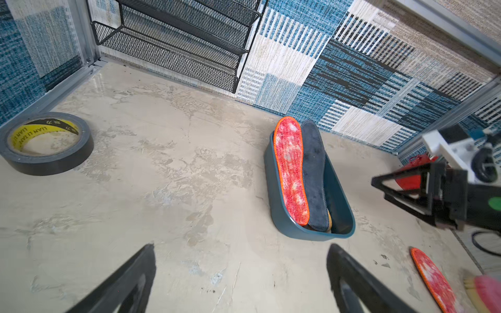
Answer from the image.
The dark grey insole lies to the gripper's right.
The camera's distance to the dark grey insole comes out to 434 mm.
